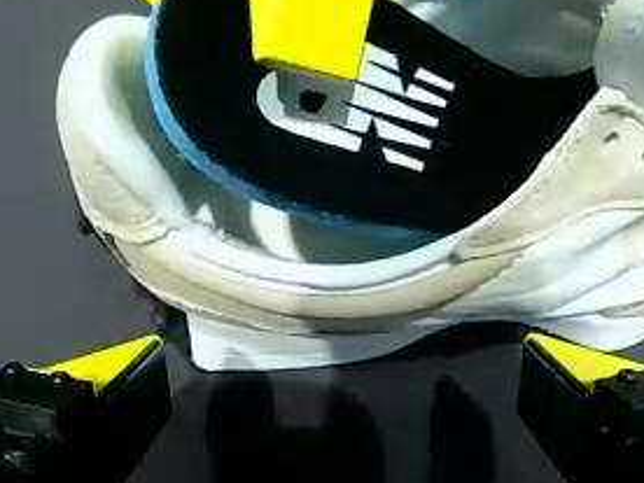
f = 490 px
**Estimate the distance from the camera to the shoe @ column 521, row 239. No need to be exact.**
Approx. 0.10 m.

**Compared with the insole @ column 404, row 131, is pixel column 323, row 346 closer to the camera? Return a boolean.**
False

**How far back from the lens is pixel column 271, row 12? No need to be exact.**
Approx. 0.07 m.

